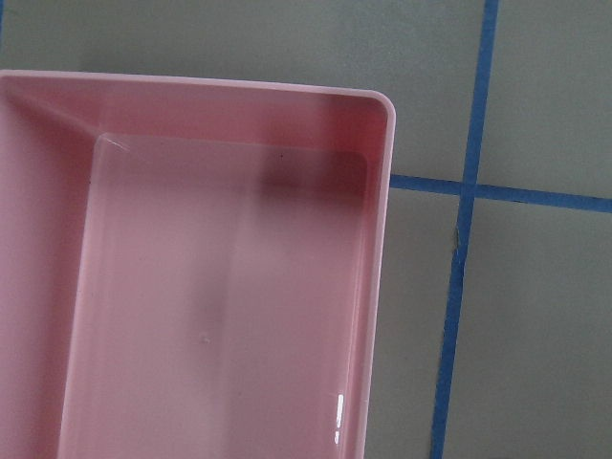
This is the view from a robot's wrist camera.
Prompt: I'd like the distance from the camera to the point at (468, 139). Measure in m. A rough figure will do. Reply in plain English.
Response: Roughly 0.33 meters from the viewpoint.

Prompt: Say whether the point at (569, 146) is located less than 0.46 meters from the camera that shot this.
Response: yes

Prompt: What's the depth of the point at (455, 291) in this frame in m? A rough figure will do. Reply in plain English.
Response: Around 0.33 meters.

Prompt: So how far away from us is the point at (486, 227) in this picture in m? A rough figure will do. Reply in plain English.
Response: It's about 0.33 meters away.

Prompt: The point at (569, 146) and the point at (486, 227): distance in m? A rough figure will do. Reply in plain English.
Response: Approximately 0.08 meters.

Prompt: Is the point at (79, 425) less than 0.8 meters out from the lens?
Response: yes

